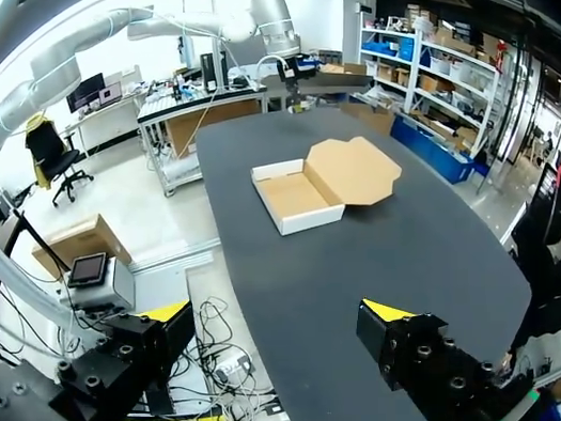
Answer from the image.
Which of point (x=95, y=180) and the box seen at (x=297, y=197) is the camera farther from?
point (x=95, y=180)
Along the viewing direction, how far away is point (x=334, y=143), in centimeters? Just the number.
60.2
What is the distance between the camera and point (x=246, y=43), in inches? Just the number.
100.3
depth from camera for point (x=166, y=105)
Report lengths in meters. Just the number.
1.367
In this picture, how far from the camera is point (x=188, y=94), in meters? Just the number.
1.452
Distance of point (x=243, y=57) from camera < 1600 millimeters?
Nope
